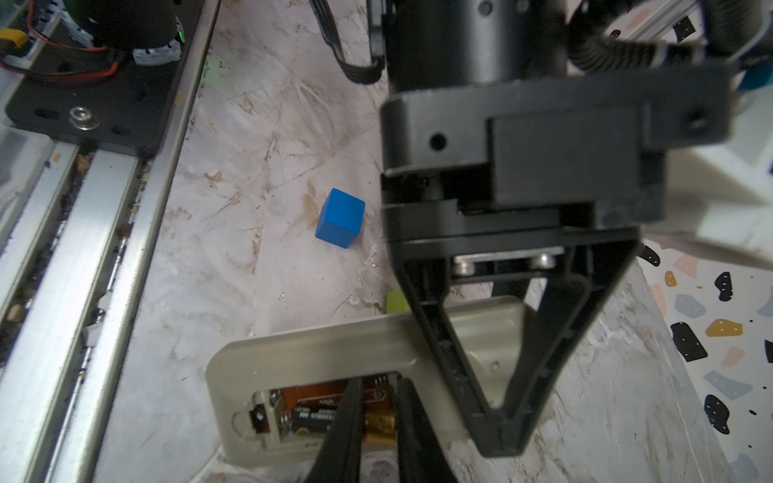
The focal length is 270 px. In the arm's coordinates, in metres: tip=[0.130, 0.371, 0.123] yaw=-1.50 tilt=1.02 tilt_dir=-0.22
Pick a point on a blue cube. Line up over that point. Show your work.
Blue cube: pixel (339, 225)
Spot straight below the gripper: (306, 394)
Offset right in the picture ≈ 0.005 m
Offset up in the picture ≈ 0.106 m
Picture right, in the arm's axes = (cos(yaw), sin(yaw)) = (cos(-1.50), sin(-1.50)) = (0.071, -0.997)
Picture up, in the arm's axes = (-sin(yaw), cos(yaw)) = (0.997, 0.071)
Move = offset right × picture right + offset up × picture up = 0.005 × (0.071, -0.997) + 0.106 × (0.997, 0.071) = (0.106, 0.003) m
Target = tip + move = (0.130, 0.371) + (0.106, 0.003) = (0.236, 0.374) m
Distance to move = √(0.106² + 0.003²) = 0.106 m
Lined up before the move (within 0.02 m)? 0.106 ≥ 0.02, so no
